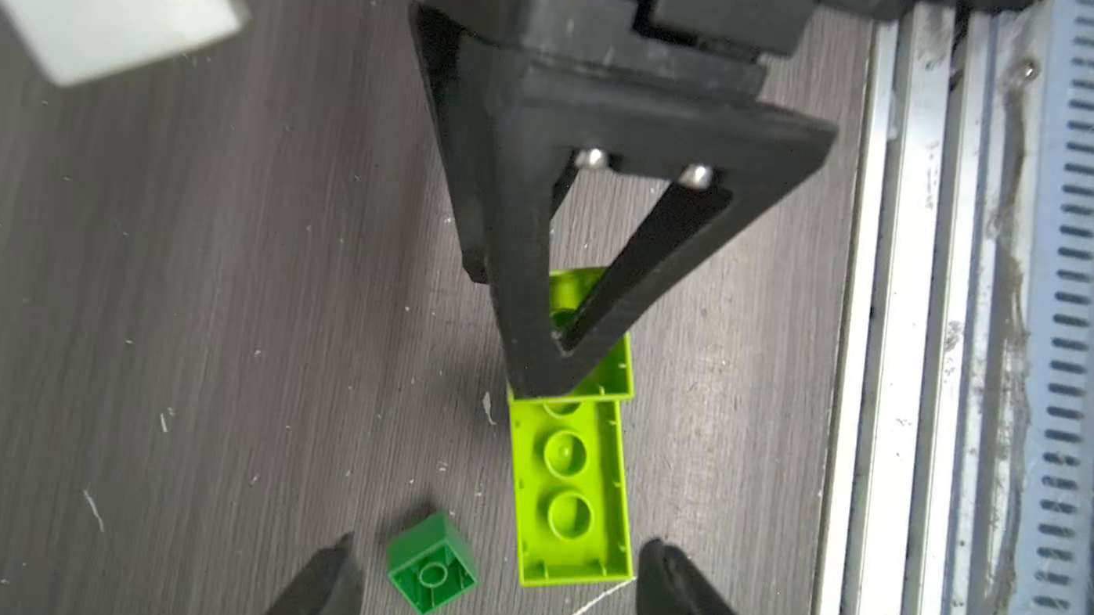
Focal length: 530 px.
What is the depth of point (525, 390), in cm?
13.2
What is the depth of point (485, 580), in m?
0.267
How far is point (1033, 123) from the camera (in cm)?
28.0
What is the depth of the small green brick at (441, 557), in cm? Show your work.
True span ≈ 3.7 cm
Edges: (396, 585), (466, 542)
Span in pixels = √((466 − 396)² + (585 − 542)²) = 82 px
Distance from the camera = focal length × true span / span in pixels = 530 × 3.7 / 82 = 23.9 cm
